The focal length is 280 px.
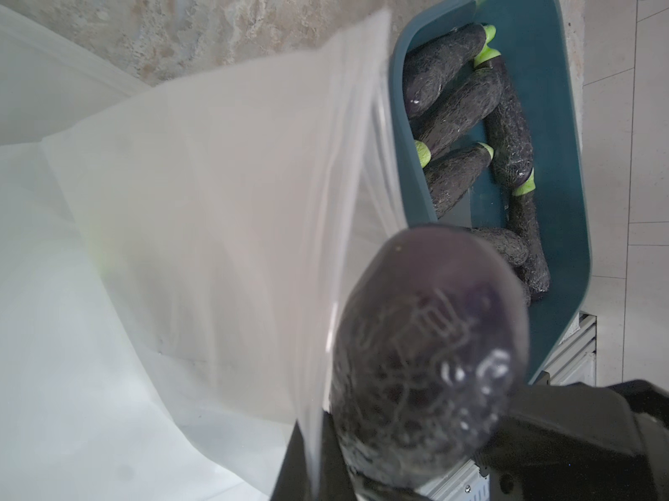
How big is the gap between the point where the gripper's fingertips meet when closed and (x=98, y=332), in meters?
0.153

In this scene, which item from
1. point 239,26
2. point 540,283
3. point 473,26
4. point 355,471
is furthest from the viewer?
point 540,283

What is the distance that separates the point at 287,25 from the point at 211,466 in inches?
12.47

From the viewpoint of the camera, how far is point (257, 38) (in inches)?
8.07

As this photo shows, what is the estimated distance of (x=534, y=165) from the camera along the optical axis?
0.378m

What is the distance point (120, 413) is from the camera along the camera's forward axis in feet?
0.547

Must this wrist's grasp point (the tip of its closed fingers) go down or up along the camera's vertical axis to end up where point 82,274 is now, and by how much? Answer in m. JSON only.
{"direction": "up", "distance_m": 0.041}

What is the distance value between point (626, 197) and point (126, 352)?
0.747m

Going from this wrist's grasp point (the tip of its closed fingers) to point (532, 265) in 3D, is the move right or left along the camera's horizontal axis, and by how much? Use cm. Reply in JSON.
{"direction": "right", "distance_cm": 25.9}

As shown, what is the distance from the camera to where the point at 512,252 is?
34.3cm

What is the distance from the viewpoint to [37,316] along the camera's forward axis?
0.144 meters

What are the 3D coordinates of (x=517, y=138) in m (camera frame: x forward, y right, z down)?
(0.355, 0.217, -0.124)

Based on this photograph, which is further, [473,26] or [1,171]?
[473,26]

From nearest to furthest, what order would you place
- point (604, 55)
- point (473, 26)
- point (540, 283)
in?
point (473, 26) < point (540, 283) < point (604, 55)

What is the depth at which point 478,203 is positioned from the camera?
365mm

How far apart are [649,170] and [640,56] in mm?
165

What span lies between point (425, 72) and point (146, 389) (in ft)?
1.078

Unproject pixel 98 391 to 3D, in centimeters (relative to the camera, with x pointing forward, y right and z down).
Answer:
(16.0, -14.6, 8.1)

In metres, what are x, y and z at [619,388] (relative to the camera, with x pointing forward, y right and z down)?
(0.119, 0.115, 0.053)

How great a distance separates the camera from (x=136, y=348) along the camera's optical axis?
0.171 metres

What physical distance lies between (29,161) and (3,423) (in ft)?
0.442

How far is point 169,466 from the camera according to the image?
18.4 centimetres

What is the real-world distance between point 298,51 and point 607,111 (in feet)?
1.898

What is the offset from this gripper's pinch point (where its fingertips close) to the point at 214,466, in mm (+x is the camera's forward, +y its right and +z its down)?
(108, -85, 99)

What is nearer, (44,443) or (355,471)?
(355,471)

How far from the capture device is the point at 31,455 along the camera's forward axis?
0.144 m

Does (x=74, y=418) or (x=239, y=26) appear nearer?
(x=74, y=418)
